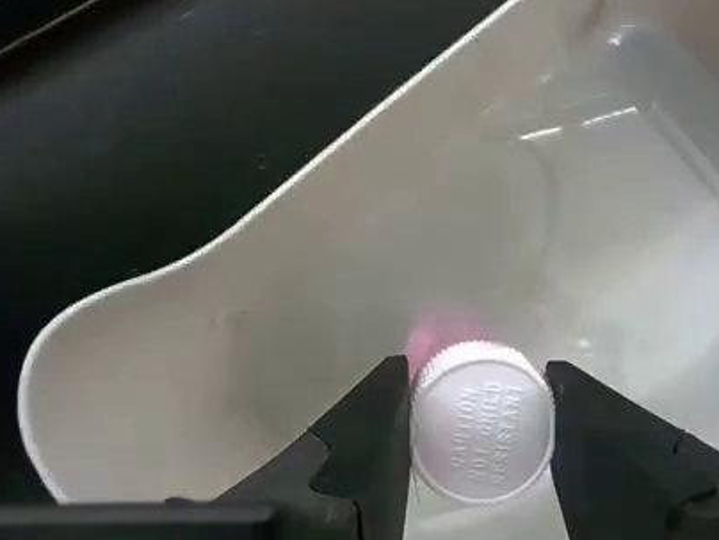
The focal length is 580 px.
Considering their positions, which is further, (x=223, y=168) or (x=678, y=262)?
(x=223, y=168)

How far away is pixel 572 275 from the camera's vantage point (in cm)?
17.3

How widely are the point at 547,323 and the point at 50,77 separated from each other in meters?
0.18

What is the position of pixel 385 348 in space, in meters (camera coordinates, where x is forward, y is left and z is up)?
(0.180, -0.008, -0.024)

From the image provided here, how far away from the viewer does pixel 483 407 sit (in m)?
0.09

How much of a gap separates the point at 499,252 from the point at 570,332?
3.3cm

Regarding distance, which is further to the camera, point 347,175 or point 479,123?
point 479,123

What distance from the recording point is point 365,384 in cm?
9.3

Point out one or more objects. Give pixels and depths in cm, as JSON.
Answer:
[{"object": "eighth bottle", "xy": [479, 430], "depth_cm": 9.2}]

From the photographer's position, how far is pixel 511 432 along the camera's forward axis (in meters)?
0.09

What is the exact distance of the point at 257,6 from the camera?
190 mm

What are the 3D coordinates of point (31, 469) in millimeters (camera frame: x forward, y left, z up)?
(197, 106, -65)

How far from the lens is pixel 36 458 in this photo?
0.11 m

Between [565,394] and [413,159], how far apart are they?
0.10 metres

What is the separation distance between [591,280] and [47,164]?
178 mm

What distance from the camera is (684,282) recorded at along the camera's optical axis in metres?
0.17

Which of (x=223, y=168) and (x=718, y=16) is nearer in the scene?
(x=718, y=16)

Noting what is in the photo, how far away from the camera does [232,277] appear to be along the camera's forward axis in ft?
0.50
